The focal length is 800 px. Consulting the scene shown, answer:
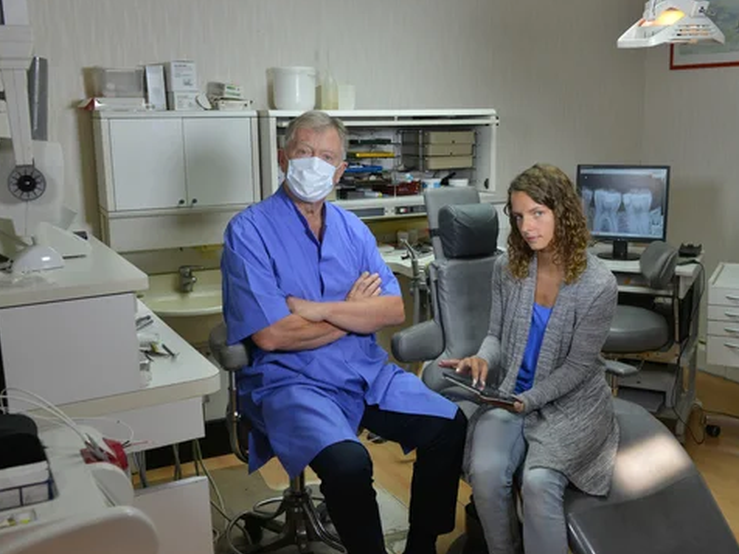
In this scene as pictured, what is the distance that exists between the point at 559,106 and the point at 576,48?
0.33 metres

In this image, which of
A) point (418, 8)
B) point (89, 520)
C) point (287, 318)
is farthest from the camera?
point (418, 8)

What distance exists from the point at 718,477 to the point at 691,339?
710mm

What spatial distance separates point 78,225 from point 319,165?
1396mm

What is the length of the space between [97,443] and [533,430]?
118 centimetres

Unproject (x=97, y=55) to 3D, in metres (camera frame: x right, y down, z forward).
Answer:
(-1.08, -0.88, 3.22)

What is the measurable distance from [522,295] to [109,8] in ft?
6.82

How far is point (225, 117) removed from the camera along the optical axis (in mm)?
3238

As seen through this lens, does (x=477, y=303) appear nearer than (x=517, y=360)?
No

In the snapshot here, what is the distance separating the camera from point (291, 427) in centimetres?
213

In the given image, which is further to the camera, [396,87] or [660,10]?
[396,87]

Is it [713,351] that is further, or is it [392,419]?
[713,351]

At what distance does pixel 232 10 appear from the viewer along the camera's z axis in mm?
3435

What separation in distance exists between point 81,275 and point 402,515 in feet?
5.00

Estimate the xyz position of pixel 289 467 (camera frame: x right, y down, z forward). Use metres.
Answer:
(-0.21, 0.50, 2.13)

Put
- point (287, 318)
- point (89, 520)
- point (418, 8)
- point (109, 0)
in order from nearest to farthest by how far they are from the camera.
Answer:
1. point (89, 520)
2. point (287, 318)
3. point (109, 0)
4. point (418, 8)

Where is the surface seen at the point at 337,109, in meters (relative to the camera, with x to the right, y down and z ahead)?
(-0.14, -0.75, 3.57)

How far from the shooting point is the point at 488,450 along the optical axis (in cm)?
212

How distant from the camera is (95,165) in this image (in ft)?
10.8

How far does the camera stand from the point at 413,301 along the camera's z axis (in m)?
3.87

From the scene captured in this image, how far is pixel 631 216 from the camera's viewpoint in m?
3.59

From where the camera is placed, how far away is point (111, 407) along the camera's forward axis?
6.10 ft

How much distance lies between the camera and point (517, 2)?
4.12 m
